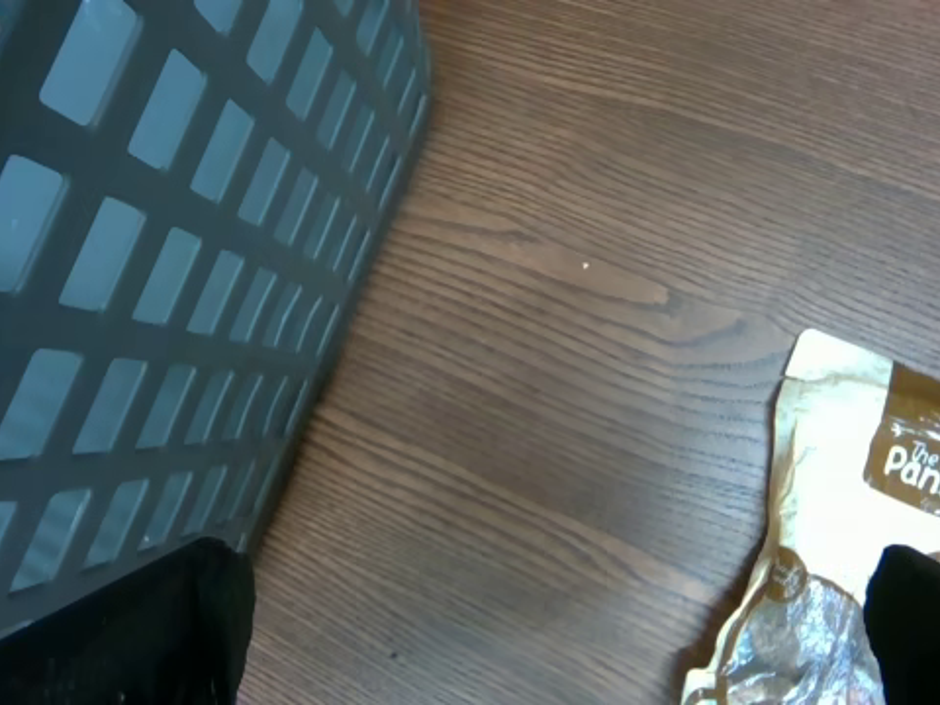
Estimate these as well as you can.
The forward distance from the fingertips along the gripper's axis to the snack bag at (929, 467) is 15.4 centimetres.
For the fingers to line up with the grey lattice basket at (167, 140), the hand should shift 9.1 centimetres left.
The up/down move of the end effector in its own frame that lines it up with the grey lattice basket is 5.1 centimetres up.
